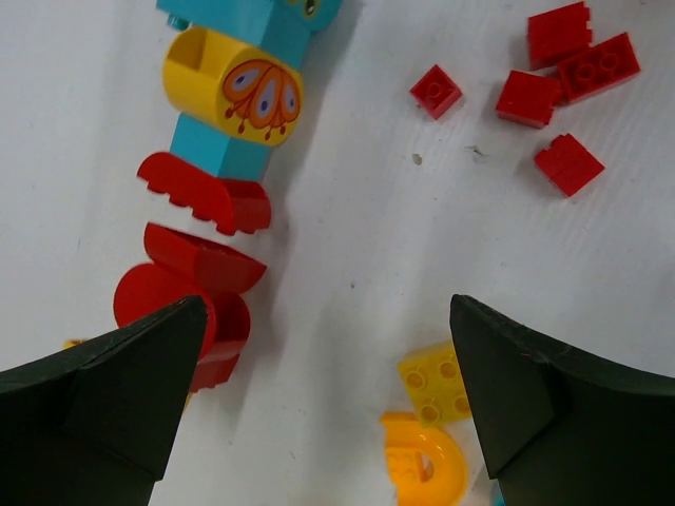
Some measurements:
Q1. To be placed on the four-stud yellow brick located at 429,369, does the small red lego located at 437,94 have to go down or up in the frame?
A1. down

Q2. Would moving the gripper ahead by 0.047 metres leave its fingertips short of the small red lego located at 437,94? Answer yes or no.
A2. yes

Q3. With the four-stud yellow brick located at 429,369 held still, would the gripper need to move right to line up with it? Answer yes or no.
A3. yes

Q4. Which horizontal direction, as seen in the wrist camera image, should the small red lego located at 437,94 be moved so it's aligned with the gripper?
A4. left

